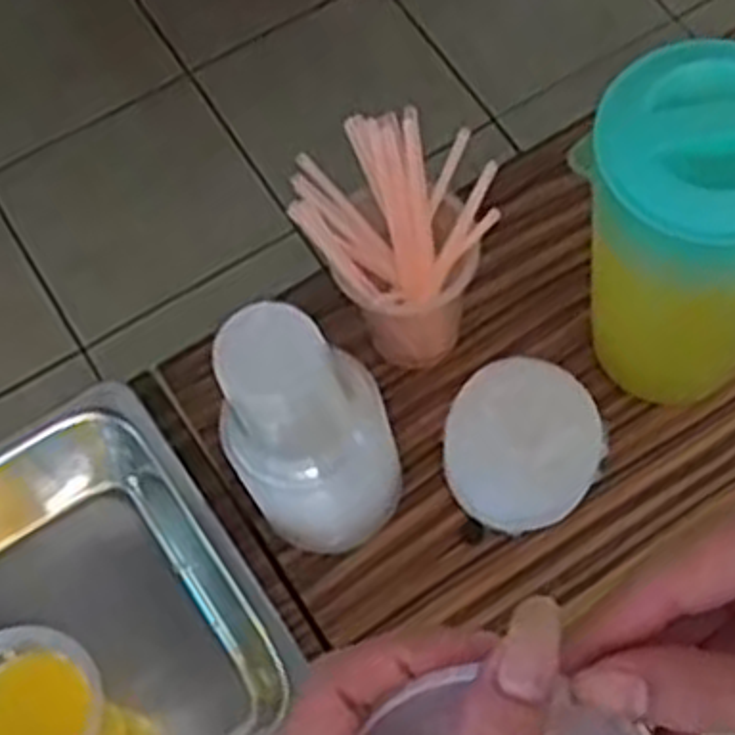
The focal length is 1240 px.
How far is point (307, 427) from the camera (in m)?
0.657
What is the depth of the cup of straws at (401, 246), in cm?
76.1
